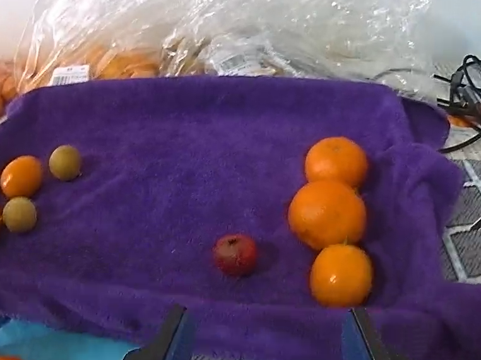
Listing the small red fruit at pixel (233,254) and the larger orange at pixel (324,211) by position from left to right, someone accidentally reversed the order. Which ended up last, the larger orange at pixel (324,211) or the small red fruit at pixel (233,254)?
the small red fruit
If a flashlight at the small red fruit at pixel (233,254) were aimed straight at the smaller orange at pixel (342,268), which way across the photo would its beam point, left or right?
right
